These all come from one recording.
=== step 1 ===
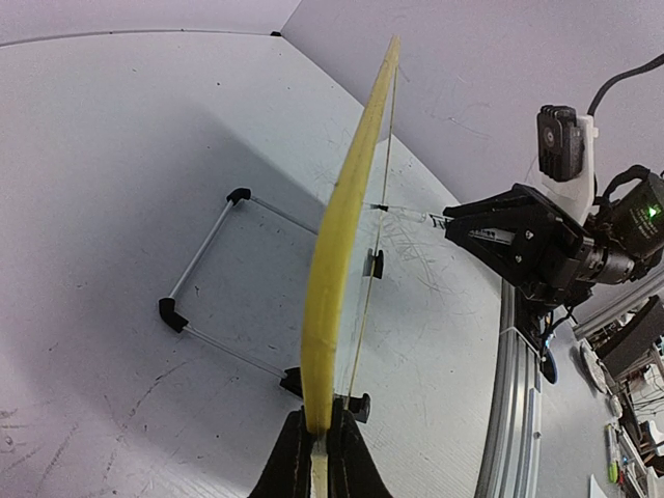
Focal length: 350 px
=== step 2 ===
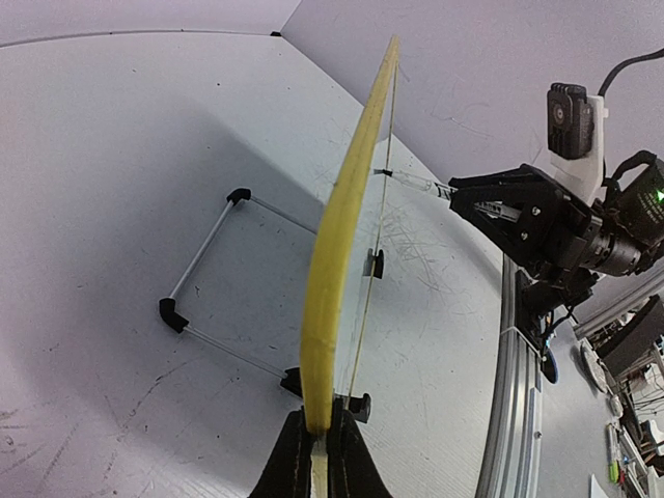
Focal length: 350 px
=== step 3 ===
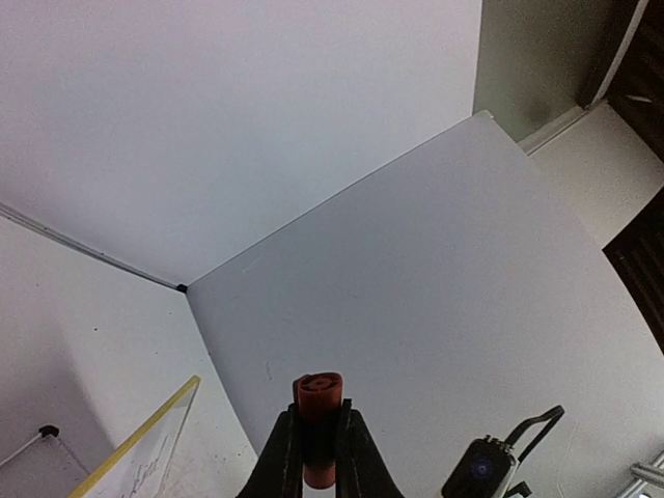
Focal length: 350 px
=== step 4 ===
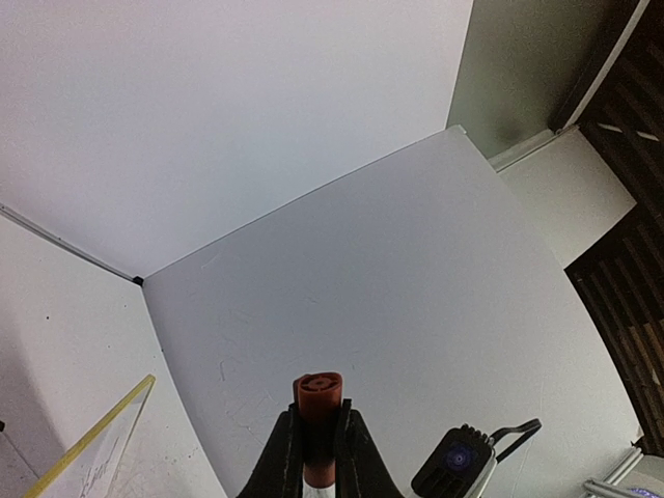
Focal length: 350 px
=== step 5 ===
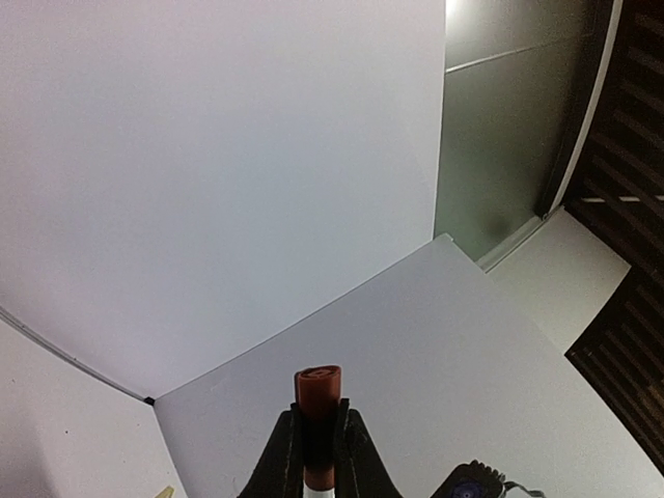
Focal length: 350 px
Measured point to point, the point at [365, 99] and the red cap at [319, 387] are 57.3 cm apart.
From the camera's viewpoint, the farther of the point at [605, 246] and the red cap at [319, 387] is the point at [605, 246].
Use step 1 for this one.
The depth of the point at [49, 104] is 25.4 cm.
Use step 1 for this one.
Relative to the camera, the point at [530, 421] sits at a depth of 37.7 cm.
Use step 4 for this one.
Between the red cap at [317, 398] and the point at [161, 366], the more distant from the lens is the point at [161, 366].
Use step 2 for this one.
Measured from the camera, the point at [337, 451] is 7.4 cm away.
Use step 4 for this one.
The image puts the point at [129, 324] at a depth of 66.2 cm.
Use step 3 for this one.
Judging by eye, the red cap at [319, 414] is 8.5 cm from the camera.
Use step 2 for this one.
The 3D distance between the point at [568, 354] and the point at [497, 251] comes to 29.6 cm.
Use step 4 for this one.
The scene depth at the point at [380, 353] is 75.2 cm.
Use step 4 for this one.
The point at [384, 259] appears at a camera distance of 82.9 cm.
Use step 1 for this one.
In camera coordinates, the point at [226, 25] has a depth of 60.8 cm.
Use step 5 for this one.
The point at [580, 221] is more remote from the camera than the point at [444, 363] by 83.0 cm.
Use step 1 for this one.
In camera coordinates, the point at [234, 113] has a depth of 42.1 cm.
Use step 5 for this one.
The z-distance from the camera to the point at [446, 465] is 64.7 cm.
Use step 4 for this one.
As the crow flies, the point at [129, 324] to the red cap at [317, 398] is 72.0 cm.
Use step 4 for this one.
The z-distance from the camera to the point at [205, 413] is 72.2 cm.
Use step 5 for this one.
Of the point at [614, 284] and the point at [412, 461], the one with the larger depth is the point at [614, 284].
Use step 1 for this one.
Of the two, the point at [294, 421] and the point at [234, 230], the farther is the point at [234, 230].
